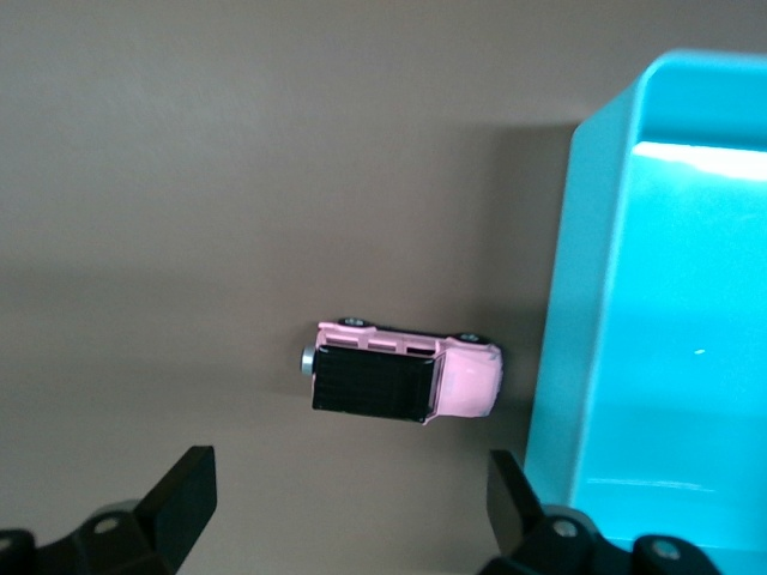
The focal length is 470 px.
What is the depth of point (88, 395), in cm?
33.3
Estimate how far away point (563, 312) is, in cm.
27.7
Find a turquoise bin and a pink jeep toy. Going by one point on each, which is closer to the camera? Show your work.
Turquoise bin: pixel (648, 428), depth ≈ 32.9 cm
Pink jeep toy: pixel (368, 370), depth ≈ 28.1 cm
Depths: 28.1 < 32.9
Closer: pink jeep toy
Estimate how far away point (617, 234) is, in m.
0.203
